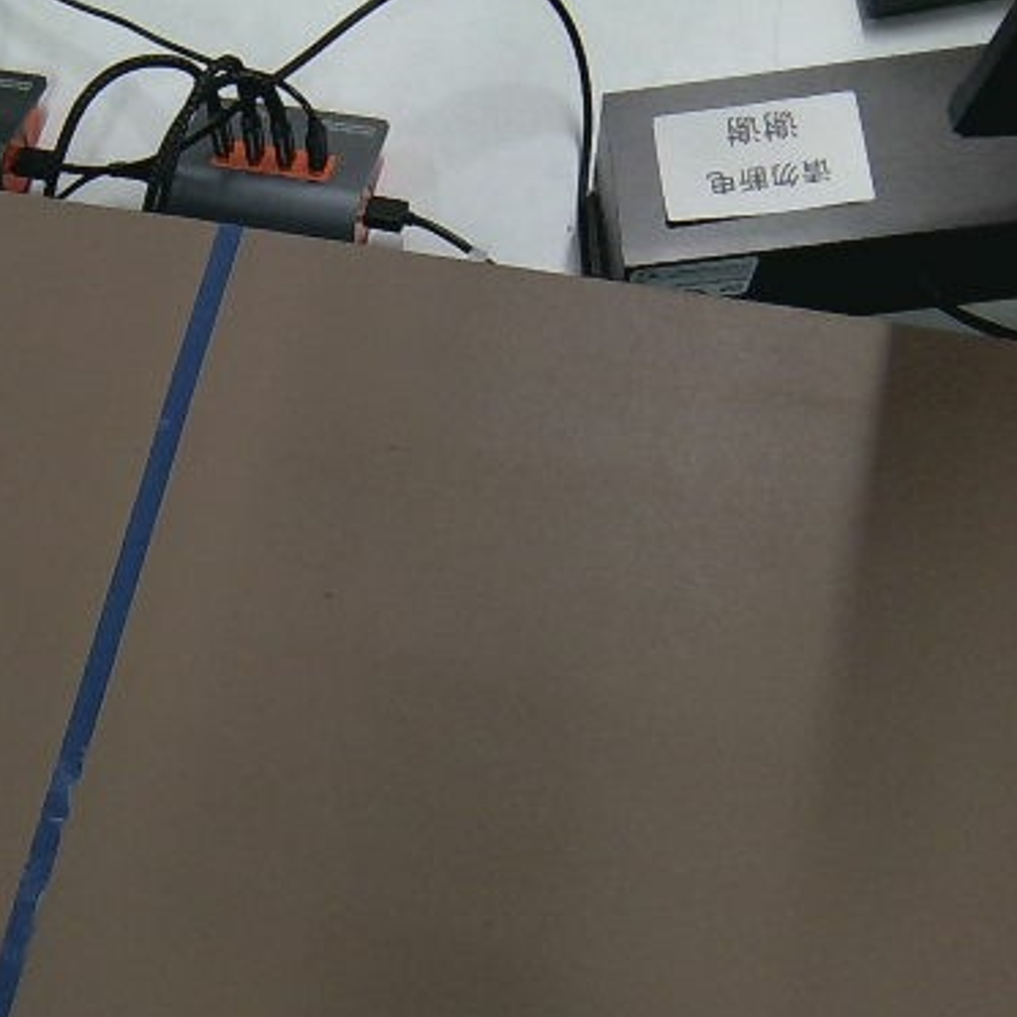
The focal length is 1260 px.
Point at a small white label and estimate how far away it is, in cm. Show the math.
Location: (770, 156)
Endpoints: (659, 172), (865, 145)
Size in the image = sqrt((865 - 659)**2 + (172 - 145)**2) = 208 px
True size ~ 8.0 cm
Distance = focal length * true size / size in the image = 1260 * 8.0 / 208 = 48.5 cm
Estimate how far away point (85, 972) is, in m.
0.431
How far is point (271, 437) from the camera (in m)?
0.468
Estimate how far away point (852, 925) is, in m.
0.402
